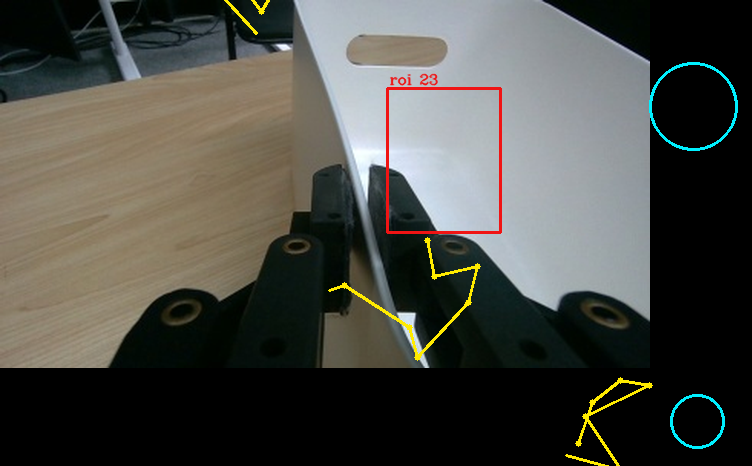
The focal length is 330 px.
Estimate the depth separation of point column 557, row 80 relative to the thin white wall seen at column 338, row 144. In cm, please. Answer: 11 cm
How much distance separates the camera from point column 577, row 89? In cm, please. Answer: 22 cm
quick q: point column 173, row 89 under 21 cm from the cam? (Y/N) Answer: N
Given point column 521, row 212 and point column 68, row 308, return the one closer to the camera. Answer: point column 68, row 308
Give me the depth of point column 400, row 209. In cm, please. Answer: 8 cm
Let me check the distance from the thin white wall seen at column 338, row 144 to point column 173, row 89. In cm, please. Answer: 32 cm
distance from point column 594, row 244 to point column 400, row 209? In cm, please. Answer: 20 cm
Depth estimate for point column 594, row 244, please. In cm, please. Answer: 21 cm
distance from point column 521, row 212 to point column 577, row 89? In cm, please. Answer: 9 cm
